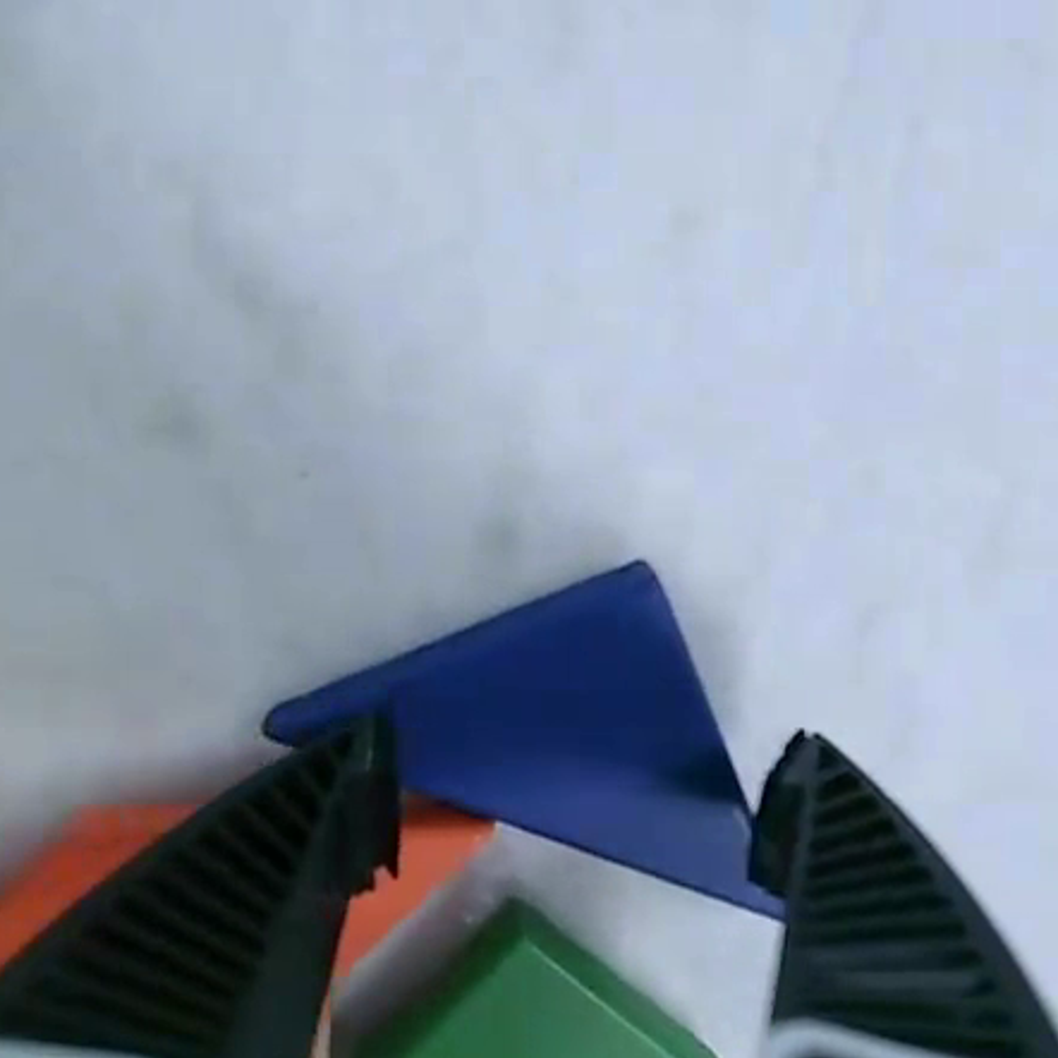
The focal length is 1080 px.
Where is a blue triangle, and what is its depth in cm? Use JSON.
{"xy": [551, 714], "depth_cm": 12.4}
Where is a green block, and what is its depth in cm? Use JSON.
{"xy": [527, 1052], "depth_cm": 14.1}
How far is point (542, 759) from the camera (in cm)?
12.5
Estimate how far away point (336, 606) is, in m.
0.128
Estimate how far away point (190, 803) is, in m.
0.133
